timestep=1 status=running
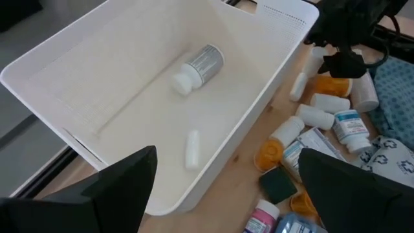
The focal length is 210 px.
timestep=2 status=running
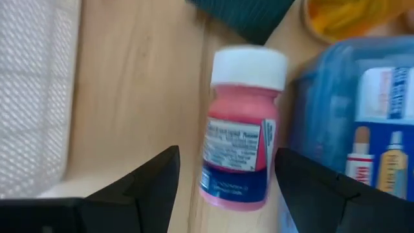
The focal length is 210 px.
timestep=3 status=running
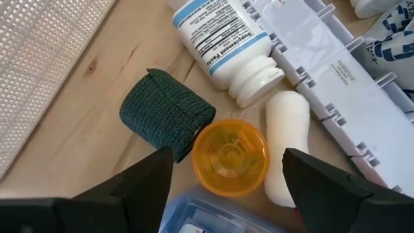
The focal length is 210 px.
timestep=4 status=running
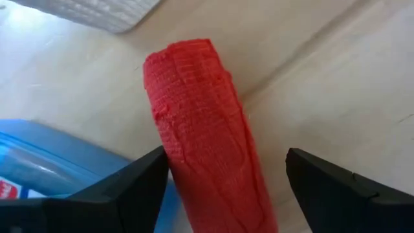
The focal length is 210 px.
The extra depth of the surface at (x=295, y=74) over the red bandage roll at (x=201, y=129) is 2.6 centimetres.
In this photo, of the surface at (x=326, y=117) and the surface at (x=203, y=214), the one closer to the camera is the surface at (x=203, y=214).
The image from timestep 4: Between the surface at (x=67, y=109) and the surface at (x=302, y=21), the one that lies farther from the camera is the surface at (x=67, y=109).
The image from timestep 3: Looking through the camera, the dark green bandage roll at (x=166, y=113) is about 13.7 centimetres away.
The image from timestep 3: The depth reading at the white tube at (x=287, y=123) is 14.3 centimetres.
